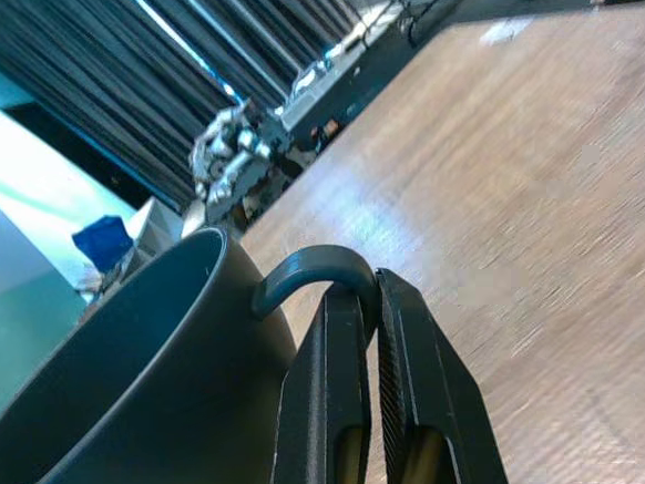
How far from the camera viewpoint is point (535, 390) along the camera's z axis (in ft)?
0.551

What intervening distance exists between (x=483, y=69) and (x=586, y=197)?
0.206 m

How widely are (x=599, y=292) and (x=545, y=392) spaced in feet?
0.145

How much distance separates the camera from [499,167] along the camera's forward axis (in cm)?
27.1

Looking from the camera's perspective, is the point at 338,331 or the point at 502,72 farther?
the point at 502,72

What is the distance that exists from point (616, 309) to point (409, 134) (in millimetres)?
262

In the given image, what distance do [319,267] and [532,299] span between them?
13.3 cm

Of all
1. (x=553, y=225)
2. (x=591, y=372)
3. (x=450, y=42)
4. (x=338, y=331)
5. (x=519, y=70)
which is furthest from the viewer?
(x=450, y=42)

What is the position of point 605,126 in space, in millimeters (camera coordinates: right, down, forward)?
(143, -59, 227)

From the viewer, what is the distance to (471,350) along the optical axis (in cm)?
20.0

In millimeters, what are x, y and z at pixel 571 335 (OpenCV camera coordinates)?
(94, 35, 172)

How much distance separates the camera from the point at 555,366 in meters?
0.169

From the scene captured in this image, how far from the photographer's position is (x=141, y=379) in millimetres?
87

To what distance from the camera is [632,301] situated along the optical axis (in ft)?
0.534

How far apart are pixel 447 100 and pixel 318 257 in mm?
328

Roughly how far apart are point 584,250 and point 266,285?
149 mm

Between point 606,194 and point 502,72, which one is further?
point 502,72

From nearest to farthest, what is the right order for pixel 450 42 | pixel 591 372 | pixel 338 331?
pixel 338 331 → pixel 591 372 → pixel 450 42

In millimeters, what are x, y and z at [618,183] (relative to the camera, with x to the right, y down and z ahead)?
(132, -26, 200)

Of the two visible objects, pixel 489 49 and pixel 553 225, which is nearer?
pixel 553 225

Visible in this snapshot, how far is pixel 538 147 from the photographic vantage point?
0.256 meters

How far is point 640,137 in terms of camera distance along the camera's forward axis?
0.678 ft

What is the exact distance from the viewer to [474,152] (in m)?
0.300
